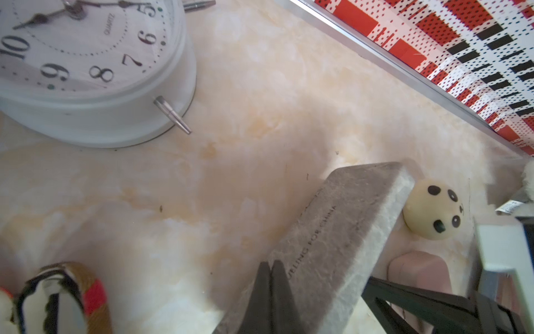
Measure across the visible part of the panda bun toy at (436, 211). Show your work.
Physical size ≈ 6.1 cm
Edge pixels: (423, 237), (449, 188)
Size in the image = √((449 − 423)² + (237 − 188)²) = 55 px
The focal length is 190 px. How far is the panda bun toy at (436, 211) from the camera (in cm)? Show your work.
Depth = focal length × physical size ÷ size in the image = 190 × 6.1 ÷ 55 = 21.1 cm
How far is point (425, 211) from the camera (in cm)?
21.4
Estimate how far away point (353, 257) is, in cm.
9.4
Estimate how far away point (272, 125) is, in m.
0.18
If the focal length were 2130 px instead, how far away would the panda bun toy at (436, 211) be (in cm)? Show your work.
Depth = focal length × physical size ÷ size in the image = 2130 × 6.1 ÷ 55 = 236.2 cm
